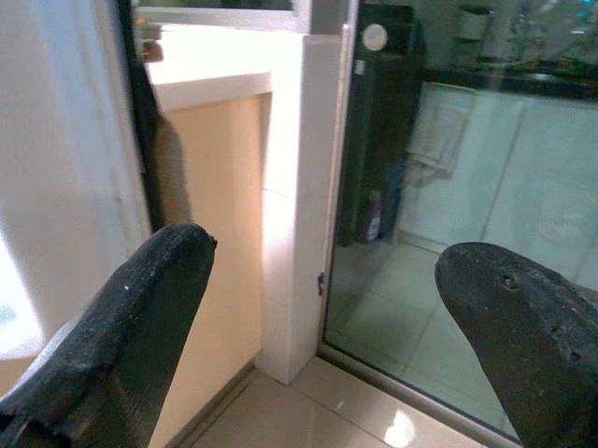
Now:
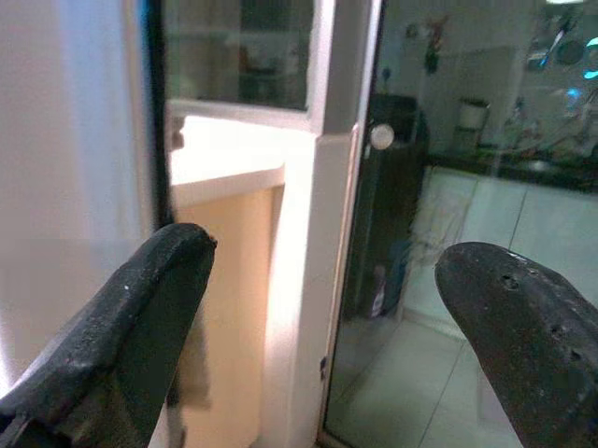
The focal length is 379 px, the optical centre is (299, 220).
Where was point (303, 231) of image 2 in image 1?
[294, 142]
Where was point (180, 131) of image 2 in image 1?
[157, 41]
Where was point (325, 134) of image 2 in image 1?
[313, 34]
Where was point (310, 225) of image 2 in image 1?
[301, 136]
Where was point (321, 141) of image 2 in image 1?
[309, 40]
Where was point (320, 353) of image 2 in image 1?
[316, 270]
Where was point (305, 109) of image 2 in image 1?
[289, 8]
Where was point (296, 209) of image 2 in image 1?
[286, 119]
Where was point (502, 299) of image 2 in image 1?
on the gripper
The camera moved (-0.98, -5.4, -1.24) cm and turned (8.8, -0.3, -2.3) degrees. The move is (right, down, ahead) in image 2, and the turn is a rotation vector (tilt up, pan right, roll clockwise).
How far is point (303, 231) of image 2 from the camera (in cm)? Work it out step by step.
Same point in image 1: (294, 142)
Lens distortion: small
Corrected for the turn = (294, 142) rotated by (-8.8, 0.3, 2.3) degrees = (298, 201)
Disparity in y = 201 - 231 = -30 px
Pixels from centre = 201 - 220 = -19 px
Depth = (focal length * move down - pixels from centre * move ahead) / disparity = (379 * (-5.4) - (-19) * (-1.24)) / (-30) = (-2046.6 - 23.56) / (-30) = -2070.16 / (-30) = 69.0 cm
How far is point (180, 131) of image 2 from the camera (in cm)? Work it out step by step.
Same point in image 1: (157, 41)
Lens distortion: small
Corrected for the turn = (157, 41) rotated by (-8.8, 0.3, 2.3) degrees = (173, 103)
Disparity in y = 103 - 131 = -28 px
Pixels from centre = 103 - 220 = -117 px
Depth = (focal length * move down - pixels from centre * move ahead) / disparity = (379 * (-5.4) - (-117) * (-1.24)) / (-28) = (-2046.6 - 145.08) / (-28) = -2191.68 / (-28) = 78.3 cm
